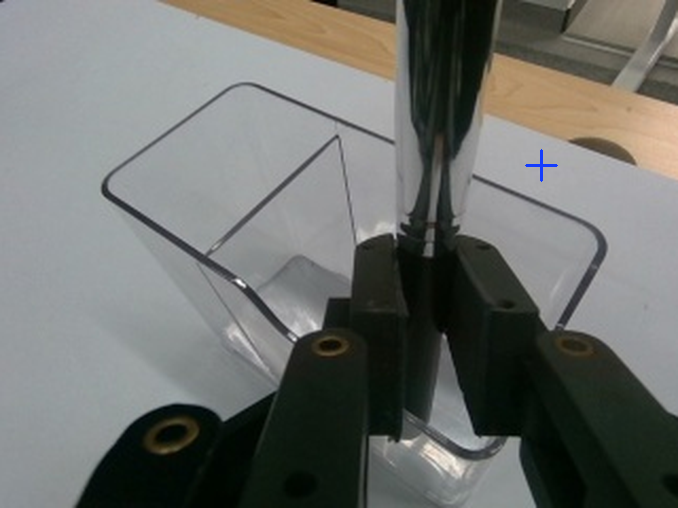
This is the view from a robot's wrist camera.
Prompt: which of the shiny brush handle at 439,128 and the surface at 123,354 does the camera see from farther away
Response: The surface at 123,354 is the farther one.

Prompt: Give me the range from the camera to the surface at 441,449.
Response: Maybe 0.083m.

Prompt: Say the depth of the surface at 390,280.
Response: Maybe 0.087m.

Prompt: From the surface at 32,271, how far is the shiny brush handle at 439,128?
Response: Around 0.261m.

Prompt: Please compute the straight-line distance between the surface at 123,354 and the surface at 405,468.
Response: About 0.140m.

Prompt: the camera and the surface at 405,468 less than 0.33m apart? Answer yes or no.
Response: Yes.

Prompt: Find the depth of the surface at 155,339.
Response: Around 0.225m.

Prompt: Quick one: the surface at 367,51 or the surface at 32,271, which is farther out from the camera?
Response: The farther one is the surface at 367,51.

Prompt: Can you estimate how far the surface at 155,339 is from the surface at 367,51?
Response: About 0.284m.

